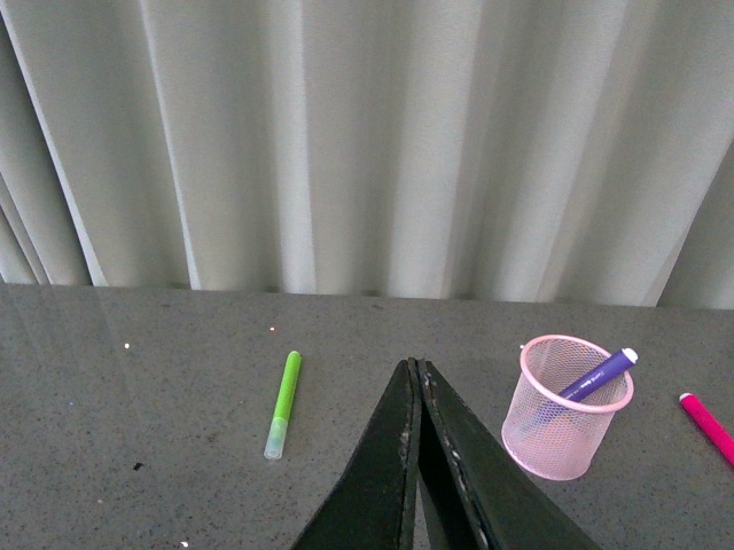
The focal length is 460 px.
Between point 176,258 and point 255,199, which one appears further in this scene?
point 176,258

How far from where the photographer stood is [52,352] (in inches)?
20.47

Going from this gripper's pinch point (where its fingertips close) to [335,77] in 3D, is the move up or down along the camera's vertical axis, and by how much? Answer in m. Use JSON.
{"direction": "up", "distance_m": 0.240}

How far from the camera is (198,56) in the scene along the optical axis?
0.484 meters

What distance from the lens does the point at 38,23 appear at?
455mm

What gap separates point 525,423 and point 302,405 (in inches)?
8.47

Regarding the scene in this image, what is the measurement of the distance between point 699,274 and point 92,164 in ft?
2.720

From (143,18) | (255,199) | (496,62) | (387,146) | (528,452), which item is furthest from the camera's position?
(255,199)

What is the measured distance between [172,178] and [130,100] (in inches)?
3.95

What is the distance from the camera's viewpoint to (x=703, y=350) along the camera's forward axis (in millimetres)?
576

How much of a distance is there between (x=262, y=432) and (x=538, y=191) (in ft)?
1.379

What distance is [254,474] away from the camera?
1.287ft

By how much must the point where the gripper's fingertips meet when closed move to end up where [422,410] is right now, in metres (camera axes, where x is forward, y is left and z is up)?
(-0.021, -0.001, -0.001)

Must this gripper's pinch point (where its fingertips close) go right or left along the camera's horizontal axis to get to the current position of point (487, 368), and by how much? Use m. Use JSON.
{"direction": "right", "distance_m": 0.131}

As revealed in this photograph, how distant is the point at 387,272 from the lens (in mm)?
653

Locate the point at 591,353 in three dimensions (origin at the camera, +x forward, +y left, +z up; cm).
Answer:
(41.2, -20.3, -6.5)

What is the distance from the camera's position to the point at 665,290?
0.673 m

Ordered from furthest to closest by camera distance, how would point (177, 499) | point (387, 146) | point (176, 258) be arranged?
point (176, 258) → point (387, 146) → point (177, 499)

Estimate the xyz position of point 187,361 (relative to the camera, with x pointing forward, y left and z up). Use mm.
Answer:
(517, 203, -91)

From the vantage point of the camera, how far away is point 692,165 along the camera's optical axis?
0.539 meters

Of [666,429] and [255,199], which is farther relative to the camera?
[255,199]

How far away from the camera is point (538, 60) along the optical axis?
499 millimetres

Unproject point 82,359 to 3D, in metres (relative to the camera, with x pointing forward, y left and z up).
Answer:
(0.512, 0.321, -0.088)

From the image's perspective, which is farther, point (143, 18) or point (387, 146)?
point (387, 146)

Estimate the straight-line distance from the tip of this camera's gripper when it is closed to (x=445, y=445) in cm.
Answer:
3.1

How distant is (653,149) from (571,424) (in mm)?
384

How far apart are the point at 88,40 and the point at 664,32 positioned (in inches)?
24.36
